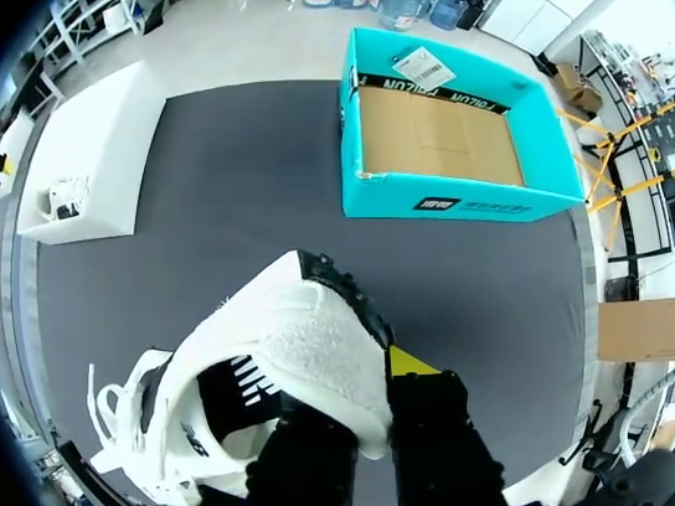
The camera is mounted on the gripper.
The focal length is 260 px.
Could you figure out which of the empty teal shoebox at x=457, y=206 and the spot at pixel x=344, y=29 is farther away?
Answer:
spot at pixel x=344, y=29
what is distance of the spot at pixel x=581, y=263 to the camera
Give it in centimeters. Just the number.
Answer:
45.0
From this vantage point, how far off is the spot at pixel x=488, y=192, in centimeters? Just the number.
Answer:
29.6
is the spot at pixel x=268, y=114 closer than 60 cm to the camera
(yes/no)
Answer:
Yes
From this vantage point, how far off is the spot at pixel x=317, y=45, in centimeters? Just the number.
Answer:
140.0
